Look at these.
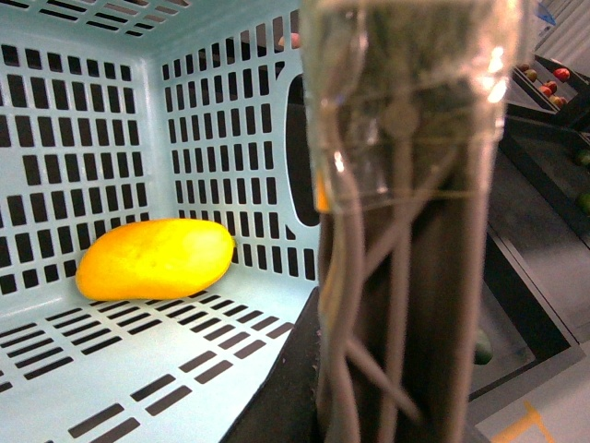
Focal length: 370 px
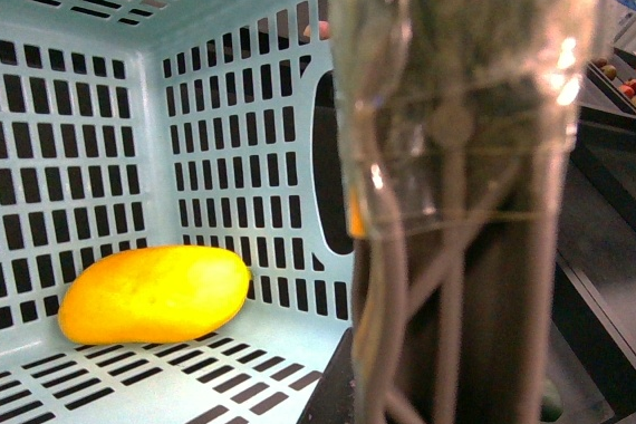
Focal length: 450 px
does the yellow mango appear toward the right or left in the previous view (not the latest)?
left
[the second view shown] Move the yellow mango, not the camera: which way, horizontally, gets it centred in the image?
right
